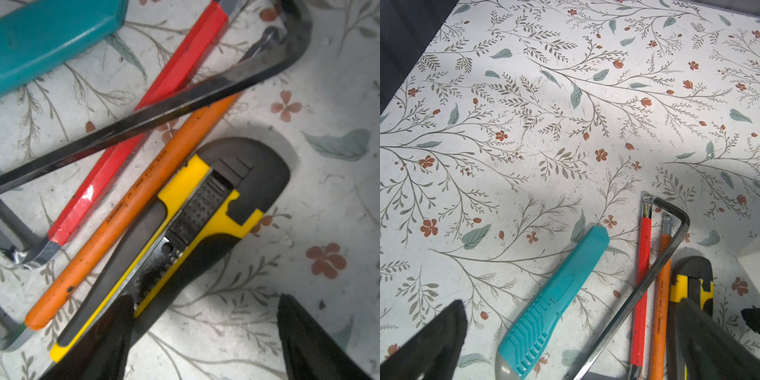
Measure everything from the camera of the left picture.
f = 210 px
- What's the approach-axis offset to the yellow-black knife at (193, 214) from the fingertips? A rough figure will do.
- 1 centimeter
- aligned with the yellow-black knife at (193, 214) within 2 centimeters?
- no
